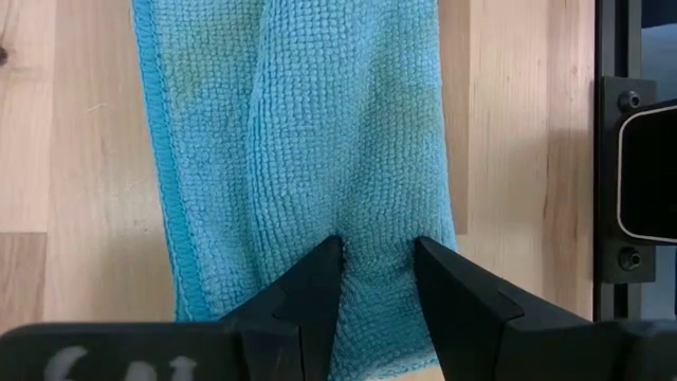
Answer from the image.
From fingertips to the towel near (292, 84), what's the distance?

0.06m

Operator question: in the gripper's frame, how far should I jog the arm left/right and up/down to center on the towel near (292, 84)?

left 0.02m and up 0.05m

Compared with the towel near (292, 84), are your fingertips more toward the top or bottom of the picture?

bottom

